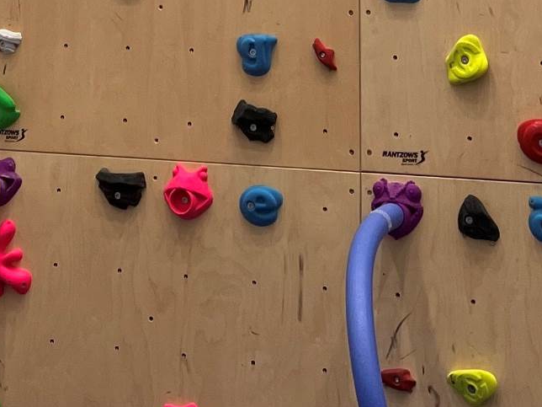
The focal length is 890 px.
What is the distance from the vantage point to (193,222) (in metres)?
1.65

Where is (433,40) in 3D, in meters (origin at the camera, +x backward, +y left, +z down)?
(-1.67, -0.29, -0.30)

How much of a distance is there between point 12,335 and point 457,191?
854mm

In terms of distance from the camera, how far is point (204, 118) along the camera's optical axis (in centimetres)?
166

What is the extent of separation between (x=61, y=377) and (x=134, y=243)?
0.93 ft

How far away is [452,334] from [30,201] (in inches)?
31.4

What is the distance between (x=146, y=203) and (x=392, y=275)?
0.46 meters

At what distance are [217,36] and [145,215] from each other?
1.18ft

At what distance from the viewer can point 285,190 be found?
166cm

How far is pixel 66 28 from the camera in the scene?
1671 mm

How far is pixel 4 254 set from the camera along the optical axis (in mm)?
1628

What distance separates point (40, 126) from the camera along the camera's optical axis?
1.66m

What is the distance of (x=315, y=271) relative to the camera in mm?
1651

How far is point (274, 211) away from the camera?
164cm

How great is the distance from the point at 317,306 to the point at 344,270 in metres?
0.08

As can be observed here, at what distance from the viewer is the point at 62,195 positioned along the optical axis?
165cm

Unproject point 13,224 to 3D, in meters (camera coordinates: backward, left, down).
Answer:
(-1.62, 0.48, 0.04)

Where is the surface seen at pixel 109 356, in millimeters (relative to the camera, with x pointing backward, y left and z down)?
(-1644, 299, 284)
